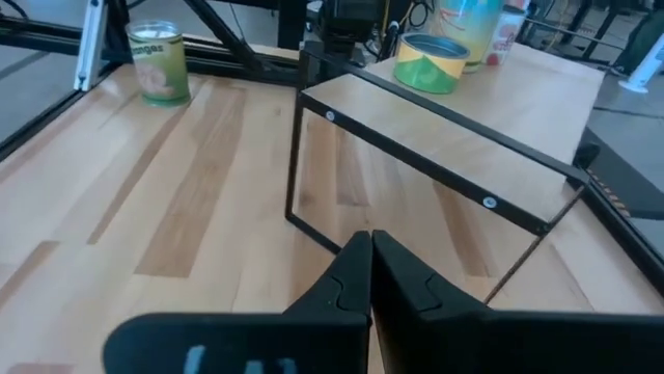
Find the distance between the green can at (x=157, y=62) and the camera. [m] Tell me briefly. Maybe 0.448 m.
The yellow-green can at (x=436, y=60) is how far from the camera, in m? Tell me briefly. About 0.293 m from the camera.
Where along the depth axis is the spot at pixel (x=31, y=49), counting from the camera, in m? Tell me briefly. Somewhere near 0.558 m.
Is the spot at pixel (x=618, y=96) more than 6 m from where the picture was taken? No
